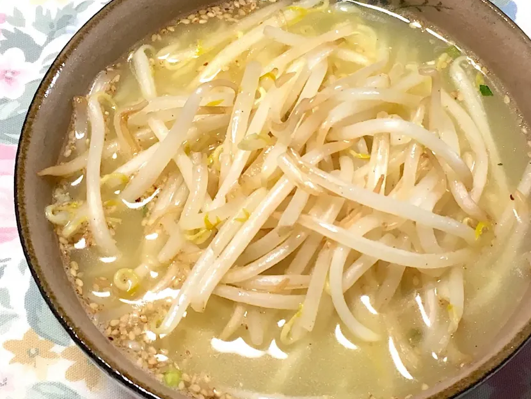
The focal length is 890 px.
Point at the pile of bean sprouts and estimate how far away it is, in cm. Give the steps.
Position in the image: (297, 176)
Endpoints: (40, 172), (528, 203)
Apparent size = sqrt((528 - 40)^2 + (203 - 172)^2) = 489 px
Physical size ≈ 15.5 cm
Distance = focal length * physical size / apparent size = 890 * 15.5 / 489 = 28.2 cm
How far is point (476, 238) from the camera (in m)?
0.278
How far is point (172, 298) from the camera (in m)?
0.277
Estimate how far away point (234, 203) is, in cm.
27.6
